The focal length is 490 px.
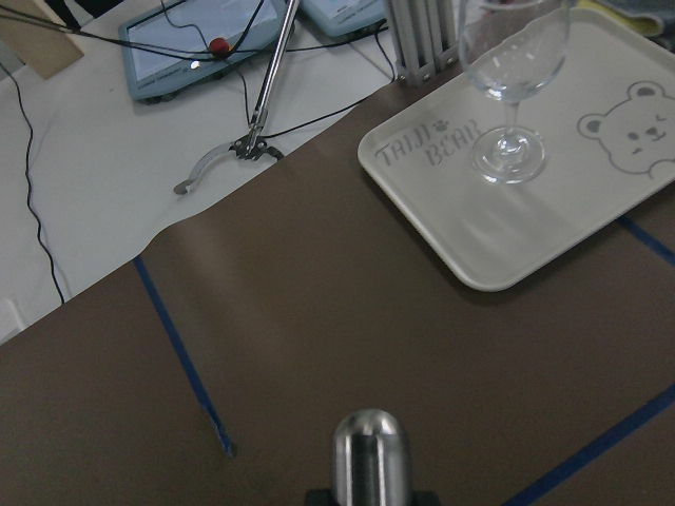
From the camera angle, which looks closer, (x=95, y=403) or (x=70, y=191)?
(x=95, y=403)

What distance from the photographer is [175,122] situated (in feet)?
2.428

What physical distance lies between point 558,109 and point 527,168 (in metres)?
0.072

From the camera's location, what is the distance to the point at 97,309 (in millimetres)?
488

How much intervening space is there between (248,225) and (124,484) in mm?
252

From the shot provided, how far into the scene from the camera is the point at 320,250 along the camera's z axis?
457mm

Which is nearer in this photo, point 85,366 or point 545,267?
point 545,267

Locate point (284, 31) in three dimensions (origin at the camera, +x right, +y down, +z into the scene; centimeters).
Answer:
(-7.5, -31.6, 68.9)

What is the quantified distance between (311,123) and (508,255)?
13.50 inches

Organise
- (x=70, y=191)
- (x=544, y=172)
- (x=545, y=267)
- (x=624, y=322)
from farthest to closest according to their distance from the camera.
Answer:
(x=70, y=191), (x=544, y=172), (x=545, y=267), (x=624, y=322)

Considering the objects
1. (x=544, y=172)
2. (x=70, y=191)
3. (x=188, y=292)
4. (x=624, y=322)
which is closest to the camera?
(x=624, y=322)

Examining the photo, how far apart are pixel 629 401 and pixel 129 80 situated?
0.816 metres

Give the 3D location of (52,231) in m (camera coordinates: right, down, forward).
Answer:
(-0.406, -0.035, 0.695)

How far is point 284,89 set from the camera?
0.700m

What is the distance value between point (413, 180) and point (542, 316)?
0.538ft

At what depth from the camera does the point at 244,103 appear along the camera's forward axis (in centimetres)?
72.0

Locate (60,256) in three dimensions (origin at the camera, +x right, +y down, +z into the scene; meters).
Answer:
(-0.375, 0.001, 0.663)

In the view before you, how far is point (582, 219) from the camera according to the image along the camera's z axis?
1.339 feet

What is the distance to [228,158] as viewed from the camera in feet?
2.180

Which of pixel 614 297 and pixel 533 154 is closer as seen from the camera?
pixel 614 297

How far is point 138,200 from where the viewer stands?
26.73 inches

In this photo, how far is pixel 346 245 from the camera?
17.84 inches

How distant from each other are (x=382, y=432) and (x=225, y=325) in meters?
0.313
